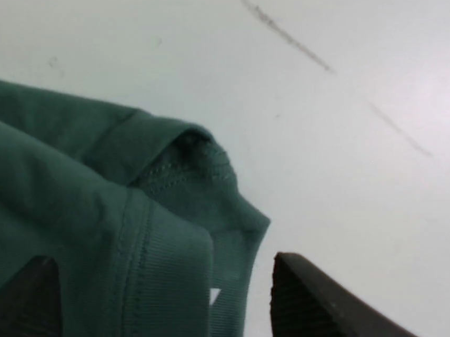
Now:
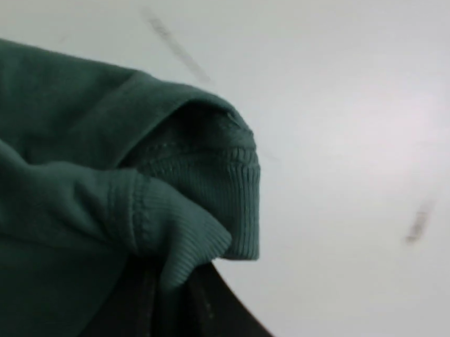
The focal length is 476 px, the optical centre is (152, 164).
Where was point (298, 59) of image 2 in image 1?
[437, 34]
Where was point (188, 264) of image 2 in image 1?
on the gripper
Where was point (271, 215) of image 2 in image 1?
[416, 220]
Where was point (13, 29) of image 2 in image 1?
[108, 41]
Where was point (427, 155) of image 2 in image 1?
out of view
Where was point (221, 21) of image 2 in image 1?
[340, 0]
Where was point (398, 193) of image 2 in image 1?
out of view
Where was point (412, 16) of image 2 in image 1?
out of view
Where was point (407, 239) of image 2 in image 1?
out of view
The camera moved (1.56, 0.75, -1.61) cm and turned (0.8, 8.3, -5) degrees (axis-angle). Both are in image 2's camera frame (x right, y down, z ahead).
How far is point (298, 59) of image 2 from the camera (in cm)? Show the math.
Same point in image 1: (437, 34)
Lens distortion: small
Without the rotation = (437, 34) rotated by (-0.8, -8.3, 5) degrees = (358, 71)
Parallax in x = 358 - 298 = 60 px
Pixels from centre = 358 - 152 = 206 px
Depth = (focal length * move right - pixels from centre * move ahead) / parallax = (476 * 1.56 - 206 * (-1.61)) / 60 = (742.56 - (-331.66)) / 60 = 1074.22 / 60 = 17.9 cm
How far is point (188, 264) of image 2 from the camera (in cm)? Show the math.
Same point in image 1: it moves with the camera, so can't triangulate
Estimated depth: about 10.3 cm
